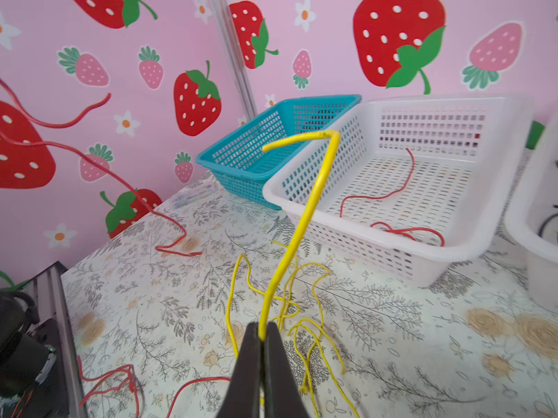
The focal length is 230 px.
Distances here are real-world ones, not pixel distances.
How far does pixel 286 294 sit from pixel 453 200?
0.29 meters

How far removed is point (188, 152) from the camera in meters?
0.74

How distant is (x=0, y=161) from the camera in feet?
1.46

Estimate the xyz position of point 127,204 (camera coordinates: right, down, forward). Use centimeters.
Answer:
(-43.7, -1.3, 64.6)

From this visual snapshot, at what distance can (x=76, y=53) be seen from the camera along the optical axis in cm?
49.0

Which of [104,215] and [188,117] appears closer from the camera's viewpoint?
[104,215]

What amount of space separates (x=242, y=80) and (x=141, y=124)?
1.220 feet

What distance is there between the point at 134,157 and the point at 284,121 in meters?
0.44

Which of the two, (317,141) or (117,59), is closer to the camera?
(317,141)

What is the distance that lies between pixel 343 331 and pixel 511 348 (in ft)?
0.49

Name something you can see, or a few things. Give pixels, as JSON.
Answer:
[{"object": "yellow cable", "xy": [306, 217]}]

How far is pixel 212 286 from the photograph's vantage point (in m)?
0.38

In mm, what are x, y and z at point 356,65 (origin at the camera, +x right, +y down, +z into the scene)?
(185, -326, 572)

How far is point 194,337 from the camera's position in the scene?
323mm

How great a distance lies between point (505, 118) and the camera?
0.38 meters

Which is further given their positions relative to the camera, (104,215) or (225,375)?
(104,215)

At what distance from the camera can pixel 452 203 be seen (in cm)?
37.8

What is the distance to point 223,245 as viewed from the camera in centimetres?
45.2
